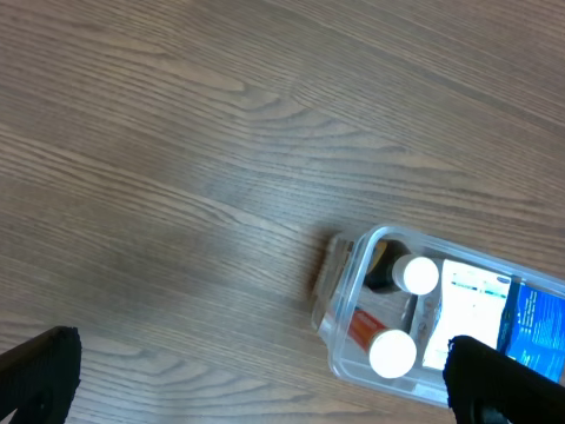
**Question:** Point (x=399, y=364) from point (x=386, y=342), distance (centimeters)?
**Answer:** Approx. 2.0 centimeters.

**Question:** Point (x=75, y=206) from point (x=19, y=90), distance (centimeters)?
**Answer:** Approx. 11.9 centimeters.

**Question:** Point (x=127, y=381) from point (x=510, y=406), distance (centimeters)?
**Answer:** Approx. 37.2 centimeters.

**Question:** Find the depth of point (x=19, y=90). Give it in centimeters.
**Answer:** Approx. 34.0 centimeters.

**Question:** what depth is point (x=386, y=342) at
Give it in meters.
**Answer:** Approx. 0.271 meters.

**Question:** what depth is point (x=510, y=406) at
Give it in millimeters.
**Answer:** Approx. 74 millimeters.

